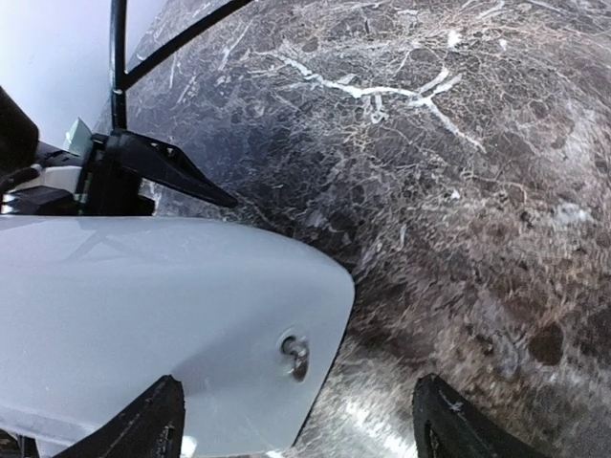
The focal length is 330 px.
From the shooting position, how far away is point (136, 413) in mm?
68

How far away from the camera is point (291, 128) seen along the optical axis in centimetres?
21.7

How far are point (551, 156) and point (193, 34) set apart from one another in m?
0.269

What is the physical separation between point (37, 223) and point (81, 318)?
0.041m

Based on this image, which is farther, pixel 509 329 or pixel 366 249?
pixel 366 249

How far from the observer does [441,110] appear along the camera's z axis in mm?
155

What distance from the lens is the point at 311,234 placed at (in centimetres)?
18.4

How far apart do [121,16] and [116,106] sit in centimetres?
7.1

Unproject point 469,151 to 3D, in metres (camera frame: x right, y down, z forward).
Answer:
(0.079, -0.037, 0.142)

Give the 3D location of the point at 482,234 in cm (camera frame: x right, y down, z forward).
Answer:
(7.8, 0.2, 13.0)

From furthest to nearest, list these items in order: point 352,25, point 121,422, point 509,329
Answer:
1. point 352,25
2. point 509,329
3. point 121,422

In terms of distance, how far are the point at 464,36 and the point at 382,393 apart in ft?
0.652

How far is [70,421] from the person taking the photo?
2.92 inches

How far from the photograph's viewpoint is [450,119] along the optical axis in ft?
0.495

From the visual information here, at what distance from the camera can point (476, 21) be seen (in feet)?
0.500

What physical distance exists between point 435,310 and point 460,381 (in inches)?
1.34

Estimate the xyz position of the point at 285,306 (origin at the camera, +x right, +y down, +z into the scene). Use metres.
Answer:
(-0.007, 0.026, 0.109)

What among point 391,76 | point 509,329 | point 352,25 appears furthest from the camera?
point 352,25

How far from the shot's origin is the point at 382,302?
0.490ft

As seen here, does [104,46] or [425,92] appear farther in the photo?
[104,46]

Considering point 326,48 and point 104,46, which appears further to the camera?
point 104,46

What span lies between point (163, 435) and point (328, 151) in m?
0.167

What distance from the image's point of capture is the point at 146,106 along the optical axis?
41.0 centimetres
